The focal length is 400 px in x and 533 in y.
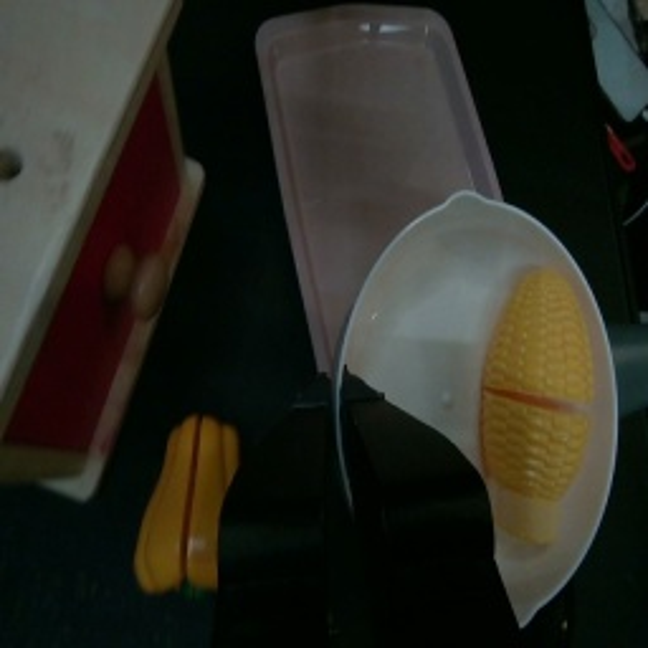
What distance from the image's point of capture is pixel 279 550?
0.070 meters

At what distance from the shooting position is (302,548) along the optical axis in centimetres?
7.0

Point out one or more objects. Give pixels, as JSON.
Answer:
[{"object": "pan", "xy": [431, 315]}, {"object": "small yellow-orange toy", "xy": [183, 499]}, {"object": "pink plate", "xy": [368, 165]}]

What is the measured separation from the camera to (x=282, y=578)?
0.231 feet
